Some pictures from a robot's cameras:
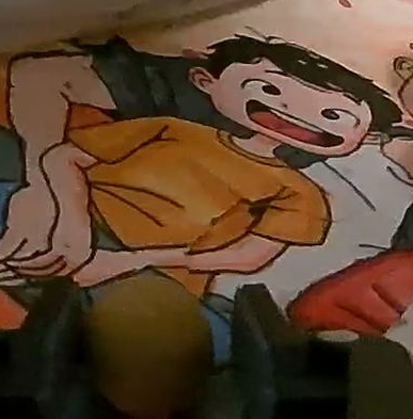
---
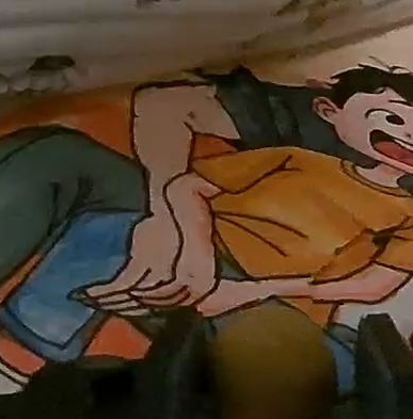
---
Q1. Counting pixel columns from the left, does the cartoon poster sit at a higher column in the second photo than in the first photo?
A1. yes

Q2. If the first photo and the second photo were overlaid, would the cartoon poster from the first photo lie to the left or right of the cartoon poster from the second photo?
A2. left

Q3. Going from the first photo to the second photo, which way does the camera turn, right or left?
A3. left

